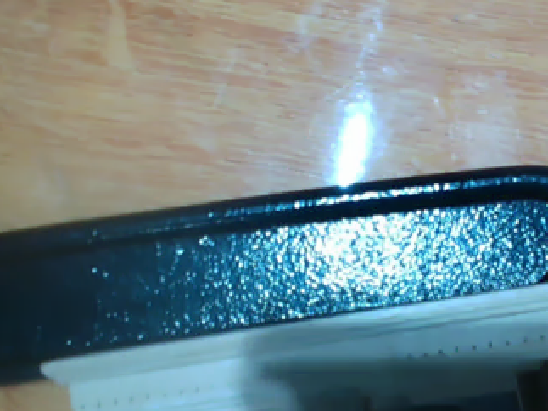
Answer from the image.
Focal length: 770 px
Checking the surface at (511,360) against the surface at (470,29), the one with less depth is the surface at (511,360).
